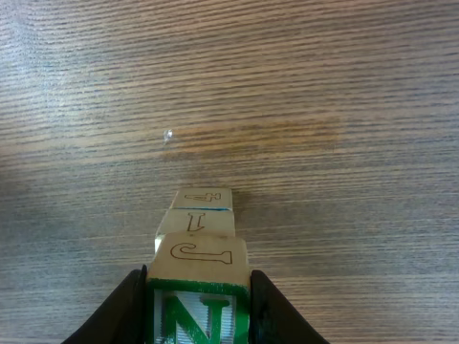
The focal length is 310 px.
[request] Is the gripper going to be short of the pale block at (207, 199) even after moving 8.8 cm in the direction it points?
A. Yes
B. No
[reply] B
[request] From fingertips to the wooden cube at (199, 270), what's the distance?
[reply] 0.007 m
